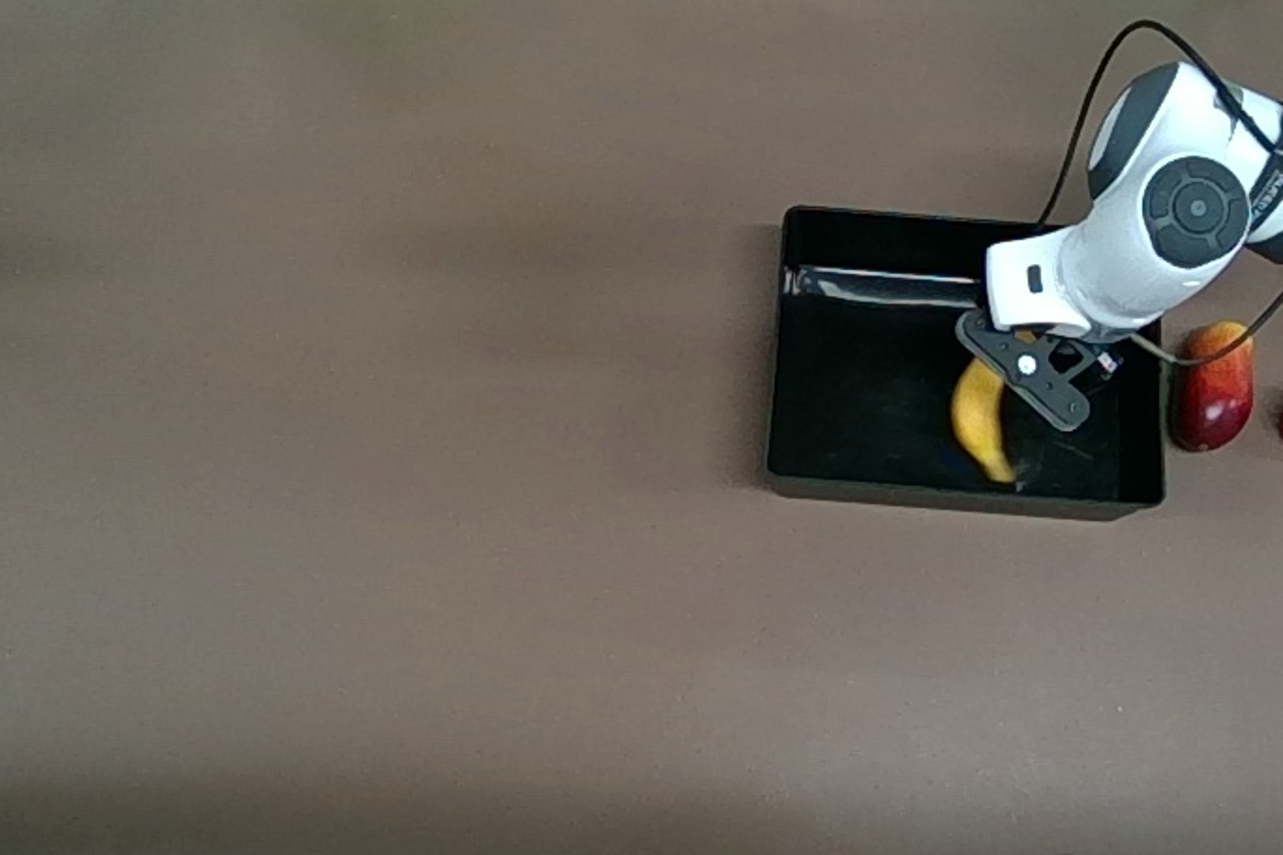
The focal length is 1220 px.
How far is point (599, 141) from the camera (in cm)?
119.3
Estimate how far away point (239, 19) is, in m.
1.235
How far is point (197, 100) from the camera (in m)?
1.208
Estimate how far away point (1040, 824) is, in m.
0.993
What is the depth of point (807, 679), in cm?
102.6
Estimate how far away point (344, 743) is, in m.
1.012
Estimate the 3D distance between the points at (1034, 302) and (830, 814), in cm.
44.5
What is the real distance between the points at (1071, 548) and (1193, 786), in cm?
21.3
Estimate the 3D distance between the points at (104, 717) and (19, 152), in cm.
55.7
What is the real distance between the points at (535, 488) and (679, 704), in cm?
22.6
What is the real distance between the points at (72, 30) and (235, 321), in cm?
37.4
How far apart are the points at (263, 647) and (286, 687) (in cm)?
3.8
